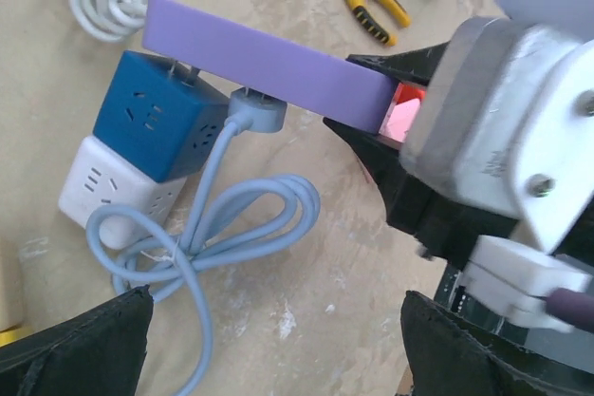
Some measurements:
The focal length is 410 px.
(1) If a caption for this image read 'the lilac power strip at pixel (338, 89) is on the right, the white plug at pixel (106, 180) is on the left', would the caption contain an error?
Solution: no
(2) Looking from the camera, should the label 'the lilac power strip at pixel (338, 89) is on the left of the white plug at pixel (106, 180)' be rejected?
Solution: yes
